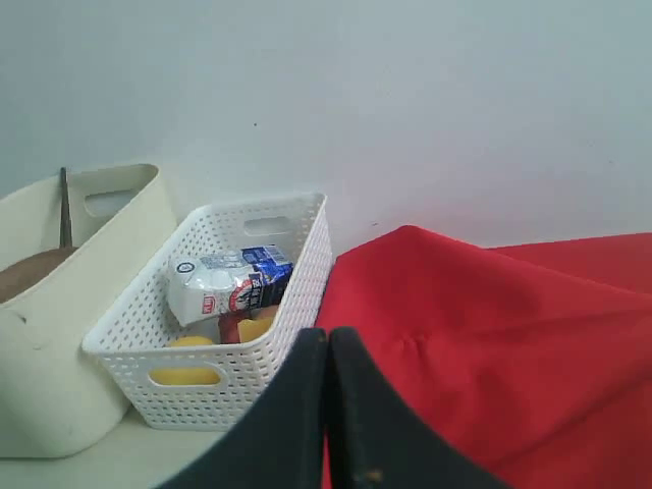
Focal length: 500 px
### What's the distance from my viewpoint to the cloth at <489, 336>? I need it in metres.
0.350 m

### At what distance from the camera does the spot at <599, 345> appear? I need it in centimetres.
31.0 cm

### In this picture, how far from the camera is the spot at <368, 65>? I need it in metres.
0.425 m

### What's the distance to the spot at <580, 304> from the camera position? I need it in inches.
13.2 in

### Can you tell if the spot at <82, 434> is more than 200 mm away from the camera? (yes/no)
yes

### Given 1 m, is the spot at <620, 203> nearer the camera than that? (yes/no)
yes

